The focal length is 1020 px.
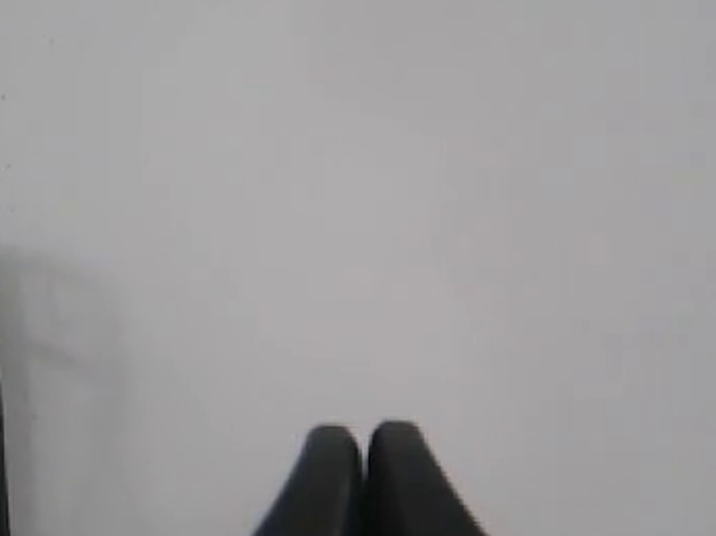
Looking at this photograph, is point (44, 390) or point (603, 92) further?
point (44, 390)

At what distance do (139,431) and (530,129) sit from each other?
336 millimetres

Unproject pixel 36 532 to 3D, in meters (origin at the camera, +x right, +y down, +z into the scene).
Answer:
(-0.227, 0.187, 0.737)

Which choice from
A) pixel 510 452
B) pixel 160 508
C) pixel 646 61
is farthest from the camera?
pixel 160 508

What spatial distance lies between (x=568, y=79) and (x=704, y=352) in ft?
0.625

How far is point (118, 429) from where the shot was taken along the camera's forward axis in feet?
2.349

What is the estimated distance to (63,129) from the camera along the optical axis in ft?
2.271

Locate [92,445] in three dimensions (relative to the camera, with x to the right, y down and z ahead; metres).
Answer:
(-0.185, 0.123, 0.721)

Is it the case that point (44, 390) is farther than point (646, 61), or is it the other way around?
point (44, 390)

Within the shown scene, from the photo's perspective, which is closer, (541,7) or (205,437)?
(541,7)

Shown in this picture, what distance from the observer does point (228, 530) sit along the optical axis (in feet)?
2.339

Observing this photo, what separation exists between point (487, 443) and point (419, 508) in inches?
23.14

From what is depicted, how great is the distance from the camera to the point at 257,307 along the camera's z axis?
686mm

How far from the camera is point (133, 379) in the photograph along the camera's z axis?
709 millimetres

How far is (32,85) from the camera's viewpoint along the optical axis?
0.691m

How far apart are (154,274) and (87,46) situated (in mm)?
159

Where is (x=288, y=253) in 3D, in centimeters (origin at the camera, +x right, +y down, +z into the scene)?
(-4.6, -1.0, 67.8)

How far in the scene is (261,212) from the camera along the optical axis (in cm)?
67.7

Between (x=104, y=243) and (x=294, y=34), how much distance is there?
0.193 meters

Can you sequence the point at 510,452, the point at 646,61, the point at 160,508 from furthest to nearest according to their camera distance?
the point at 160,508
the point at 510,452
the point at 646,61

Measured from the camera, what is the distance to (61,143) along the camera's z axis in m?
0.694

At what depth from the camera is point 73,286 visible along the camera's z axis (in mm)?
707

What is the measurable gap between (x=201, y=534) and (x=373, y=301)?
20.6 centimetres
